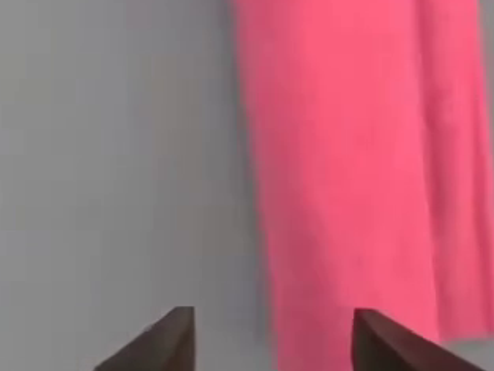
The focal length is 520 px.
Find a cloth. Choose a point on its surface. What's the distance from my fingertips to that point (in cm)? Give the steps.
Where the fingertips would meet: at (279, 326), depth: about 10.9 cm
Cloth: at (359, 21), depth: about 12.4 cm
Forward = object depth - fingertip depth = 12.4 - 10.9 = 1.5 cm
Right of the fingertips: about 2.1 cm
Down from the fingertips: about -7.1 cm
Straight-line distance = sqrt(forward^2 + right^2 + down^2) = sqrt(1.5^2 + 2.1^2 + (-7.1)^2) = 7.6 cm
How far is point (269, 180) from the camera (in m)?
0.13
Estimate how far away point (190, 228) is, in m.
0.15
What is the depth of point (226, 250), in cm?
15.3
